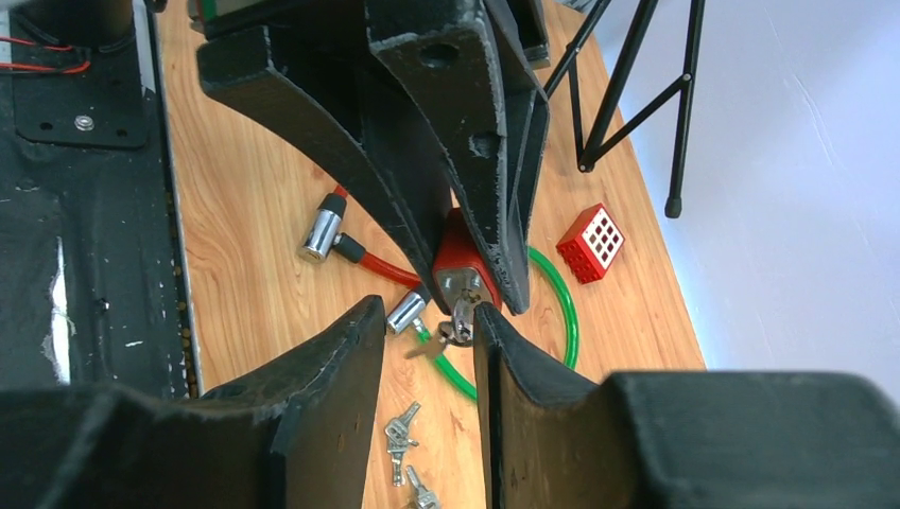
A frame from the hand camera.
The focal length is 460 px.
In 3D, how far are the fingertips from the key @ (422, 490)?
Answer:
About 277 millimetres.
